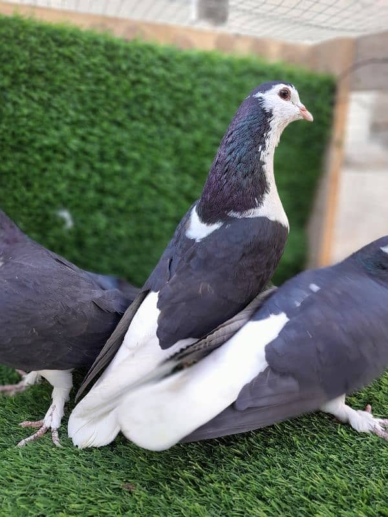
> Give me a length estimate for the pigeon at (200, 262). I need it in cm.
33.0
> Please report the distance between the lens and the pigeon at (200, 262). I need it in cm.
51.5
